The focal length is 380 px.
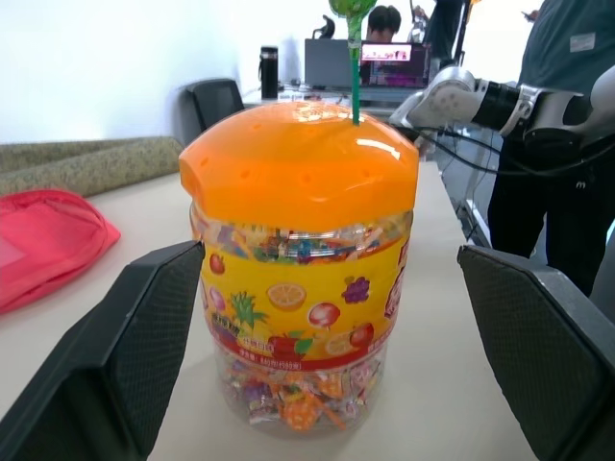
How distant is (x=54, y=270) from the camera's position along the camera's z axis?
1.228ft

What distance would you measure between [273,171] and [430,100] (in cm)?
36.0

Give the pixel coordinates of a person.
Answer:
(524, 206)

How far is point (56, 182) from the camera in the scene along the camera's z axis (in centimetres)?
56.2

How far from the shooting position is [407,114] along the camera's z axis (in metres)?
0.463

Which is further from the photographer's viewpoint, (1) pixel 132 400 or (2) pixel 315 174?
(2) pixel 315 174

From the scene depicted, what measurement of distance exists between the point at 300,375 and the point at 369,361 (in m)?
0.039

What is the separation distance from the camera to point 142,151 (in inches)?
26.22

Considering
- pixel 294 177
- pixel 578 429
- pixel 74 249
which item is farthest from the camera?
pixel 74 249

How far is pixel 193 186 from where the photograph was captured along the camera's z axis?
0.158 metres

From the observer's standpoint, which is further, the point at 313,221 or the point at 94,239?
the point at 94,239

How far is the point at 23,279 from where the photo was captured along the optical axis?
35.7 cm

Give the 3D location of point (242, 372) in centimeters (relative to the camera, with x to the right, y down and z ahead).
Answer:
(-3.5, 7.7, 20.6)

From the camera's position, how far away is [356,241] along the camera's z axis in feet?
0.506

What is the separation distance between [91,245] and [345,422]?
350mm

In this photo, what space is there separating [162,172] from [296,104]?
1.922 ft

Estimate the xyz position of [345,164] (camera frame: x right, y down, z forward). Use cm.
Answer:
(1.4, -2.6, 14.5)

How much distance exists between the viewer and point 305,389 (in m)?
0.200
